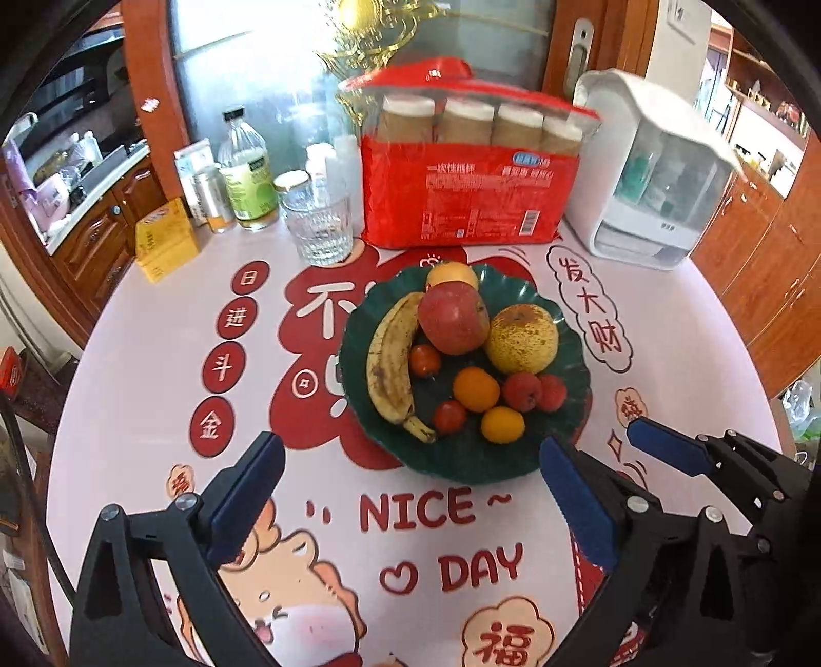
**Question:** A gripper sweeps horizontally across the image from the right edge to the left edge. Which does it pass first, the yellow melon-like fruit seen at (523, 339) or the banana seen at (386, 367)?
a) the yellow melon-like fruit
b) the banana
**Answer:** a

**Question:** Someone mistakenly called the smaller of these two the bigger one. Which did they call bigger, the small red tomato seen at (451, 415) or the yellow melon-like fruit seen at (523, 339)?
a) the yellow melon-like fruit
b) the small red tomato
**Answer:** b

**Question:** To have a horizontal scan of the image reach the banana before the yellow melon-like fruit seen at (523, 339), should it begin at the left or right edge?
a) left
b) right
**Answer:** a

